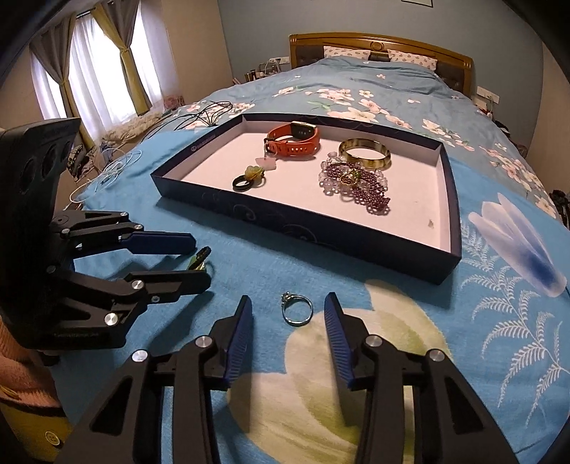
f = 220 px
Between the point at column 376, row 267 and the point at column 264, row 250, the nearer to the camera turns out to be the point at column 376, row 267.
A straight line from the point at column 223, row 107 to the point at column 264, row 250 would be 1.003 m long.
When the point at column 269, row 427 and the point at column 205, row 232 are compared by distance to the camera, the closer is the point at column 269, row 427.
From the viewpoint of this photo, the point at column 223, row 107 is 0.856 m away.
The distance of the point at column 364, row 250 from the point at column 376, row 267 is about 0.016 m.
The scene depth at the point at column 459, row 245 is 0.105 m.
From the lens, the point at column 364, row 250 is about 0.135 m away.
Going straight from the point at column 459, row 245 to the point at column 205, row 232 covers 0.193 m.
